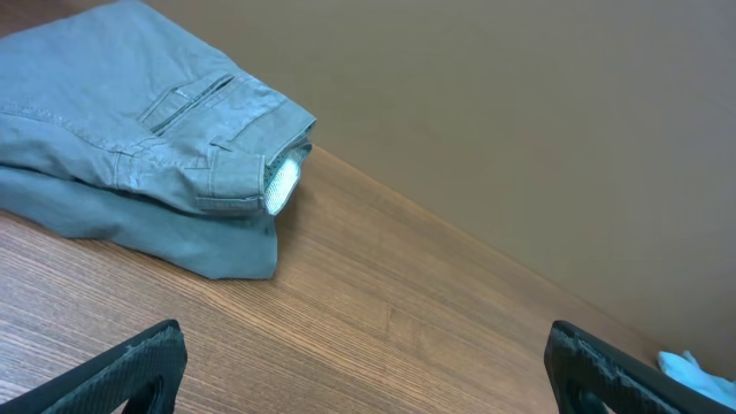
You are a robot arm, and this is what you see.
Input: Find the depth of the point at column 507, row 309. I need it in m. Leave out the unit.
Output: 0.519
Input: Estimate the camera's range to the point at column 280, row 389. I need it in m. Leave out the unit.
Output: 0.257
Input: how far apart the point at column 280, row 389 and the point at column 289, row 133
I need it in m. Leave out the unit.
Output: 0.239
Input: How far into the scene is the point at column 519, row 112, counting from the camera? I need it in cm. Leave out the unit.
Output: 55.5
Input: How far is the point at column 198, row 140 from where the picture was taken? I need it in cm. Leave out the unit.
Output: 30.5
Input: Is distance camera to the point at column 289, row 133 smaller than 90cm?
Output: yes
